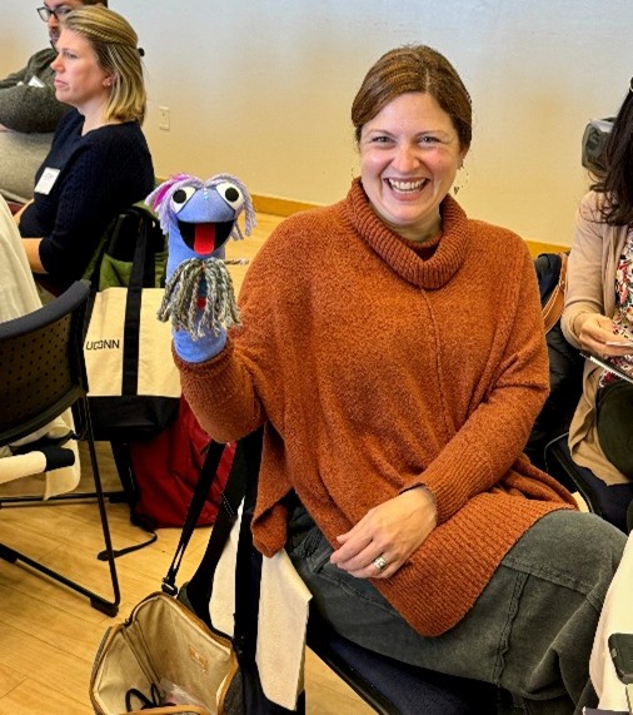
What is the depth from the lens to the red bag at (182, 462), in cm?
205.7
